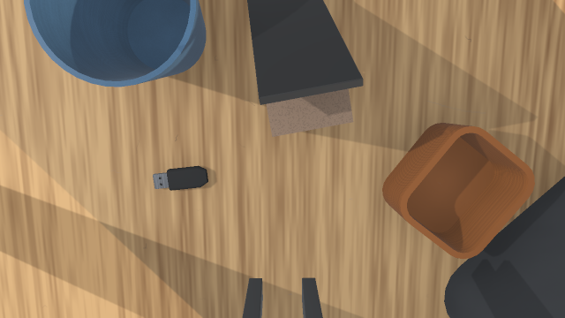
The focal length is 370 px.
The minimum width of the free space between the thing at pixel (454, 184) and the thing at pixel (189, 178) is 14.4 centimeters.
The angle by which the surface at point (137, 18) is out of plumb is 90 degrees.
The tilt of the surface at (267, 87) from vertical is 36 degrees.
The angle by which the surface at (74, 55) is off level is 82 degrees.
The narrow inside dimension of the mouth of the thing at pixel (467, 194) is 6.4 centimeters.
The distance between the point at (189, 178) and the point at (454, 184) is 21.5 centimeters.
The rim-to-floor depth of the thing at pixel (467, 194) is 4.2 centimeters.
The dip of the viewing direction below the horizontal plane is 82 degrees.
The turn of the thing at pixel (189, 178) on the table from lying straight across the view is 6 degrees.
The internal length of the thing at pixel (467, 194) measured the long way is 7.4 centimeters.
